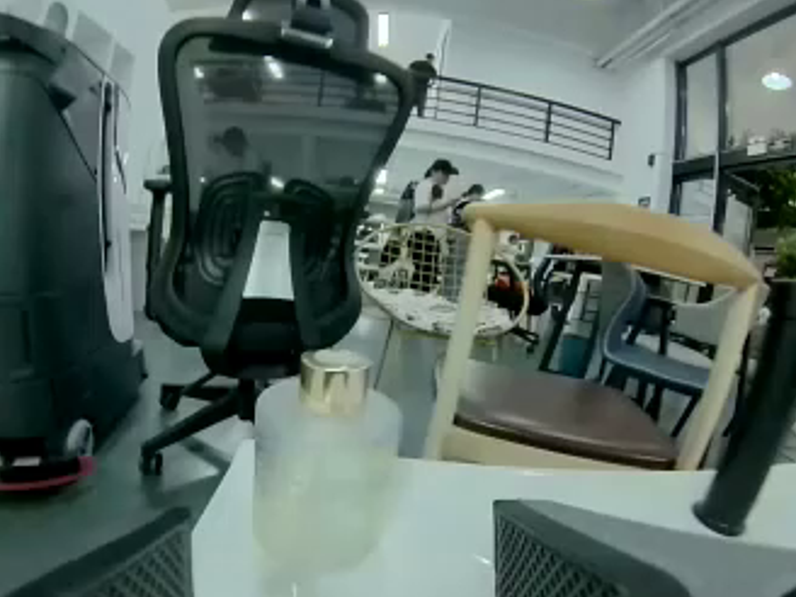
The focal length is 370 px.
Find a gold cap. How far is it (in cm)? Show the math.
Location: (336, 377)
Endpoints: (302, 382), (365, 382)
Size in the image = 365 − 302 = 63 px
Real size ≈ 2.6 cm
Distance = focal length × real size ÷ size in the image = 370 × 2.6 ÷ 63 = 15.3 cm
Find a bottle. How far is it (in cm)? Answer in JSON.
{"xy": [328, 438], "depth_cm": 14.6}
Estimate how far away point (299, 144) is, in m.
0.70
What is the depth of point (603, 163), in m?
4.95
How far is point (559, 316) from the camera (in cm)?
209.0
